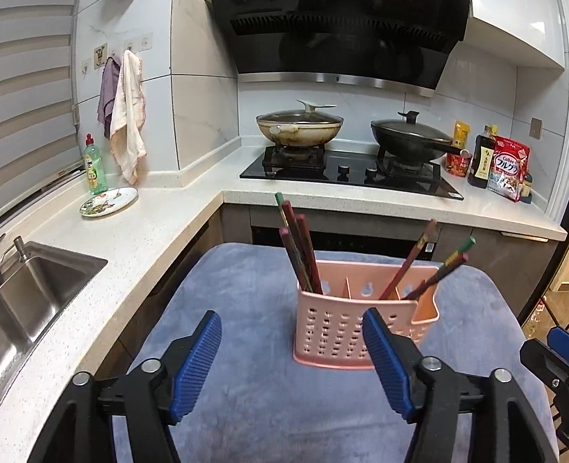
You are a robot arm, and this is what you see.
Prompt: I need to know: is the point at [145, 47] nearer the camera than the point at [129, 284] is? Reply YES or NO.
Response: NO

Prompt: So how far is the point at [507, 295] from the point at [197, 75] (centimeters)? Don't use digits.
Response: one hundred forty-six centimetres

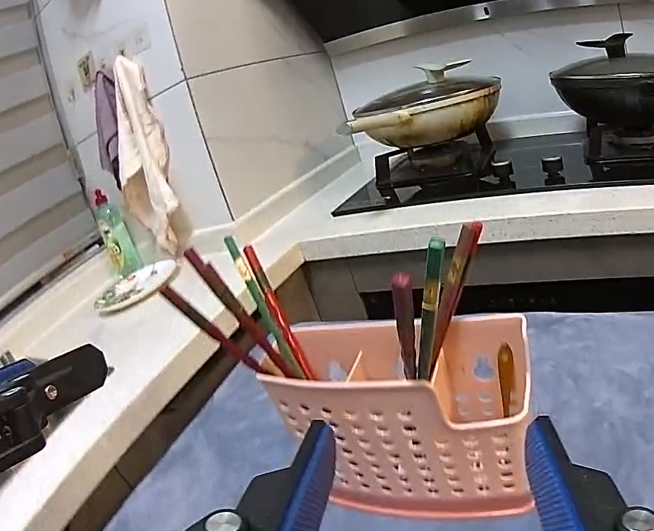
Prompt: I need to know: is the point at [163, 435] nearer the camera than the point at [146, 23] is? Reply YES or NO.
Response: YES

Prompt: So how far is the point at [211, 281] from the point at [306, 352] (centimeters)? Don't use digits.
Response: eleven centimetres

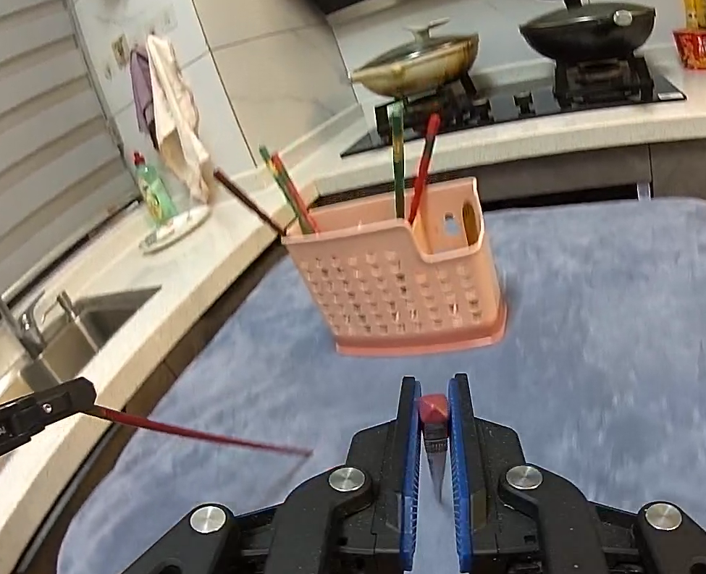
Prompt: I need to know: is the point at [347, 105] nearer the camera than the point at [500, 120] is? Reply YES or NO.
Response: NO

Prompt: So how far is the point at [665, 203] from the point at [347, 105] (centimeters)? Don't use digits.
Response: one hundred ten centimetres

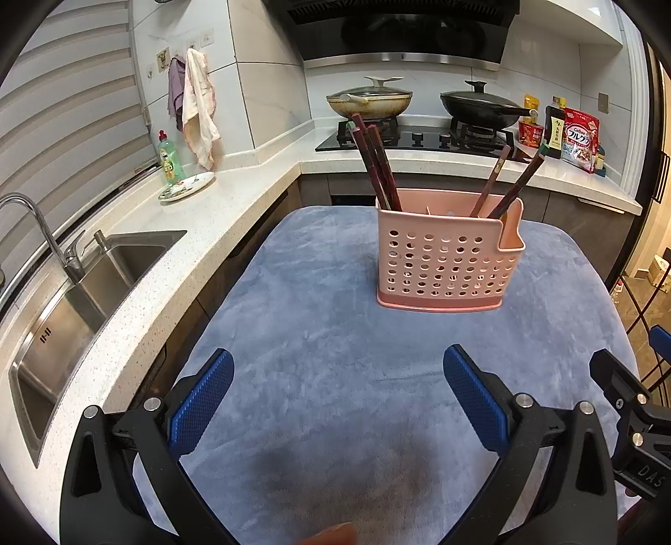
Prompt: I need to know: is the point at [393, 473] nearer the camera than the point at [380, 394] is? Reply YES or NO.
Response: YES

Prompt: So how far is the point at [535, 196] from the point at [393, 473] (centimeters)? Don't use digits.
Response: eighty-one centimetres

